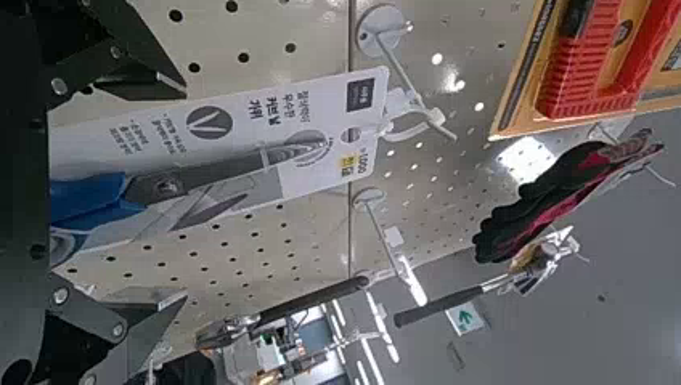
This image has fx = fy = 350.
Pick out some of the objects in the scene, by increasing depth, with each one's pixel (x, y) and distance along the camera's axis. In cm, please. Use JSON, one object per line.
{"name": "blue handled scissors", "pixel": [79, 207], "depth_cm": 13.2}
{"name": "red plastic tool", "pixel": [569, 89], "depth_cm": 19.4}
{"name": "metal pegboard hook", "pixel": [381, 28], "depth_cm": 22.2}
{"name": "black handled metal tool", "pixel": [219, 334], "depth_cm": 26.6}
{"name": "black and red glove", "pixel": [558, 191], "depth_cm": 33.8}
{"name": "metal pegboard hook", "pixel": [367, 201], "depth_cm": 35.5}
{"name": "black handled metal tool", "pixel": [405, 318], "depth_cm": 47.9}

